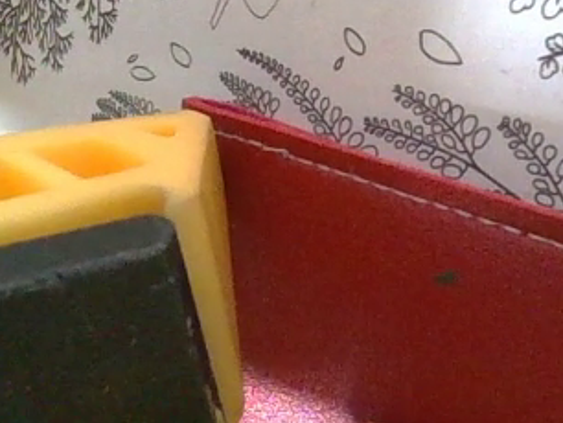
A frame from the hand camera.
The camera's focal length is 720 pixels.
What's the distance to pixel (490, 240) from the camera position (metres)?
About 0.081 metres from the camera.
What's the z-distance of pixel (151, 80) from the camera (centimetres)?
It's roughly 12.8 centimetres from the lens.
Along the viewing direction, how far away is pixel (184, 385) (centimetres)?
Maybe 7.0 centimetres.
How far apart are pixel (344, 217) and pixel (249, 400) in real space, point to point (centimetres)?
Straight line: 3.3 centimetres.
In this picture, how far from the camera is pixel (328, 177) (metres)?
It's about 0.091 metres away.
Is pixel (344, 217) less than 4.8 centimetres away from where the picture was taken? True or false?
False.
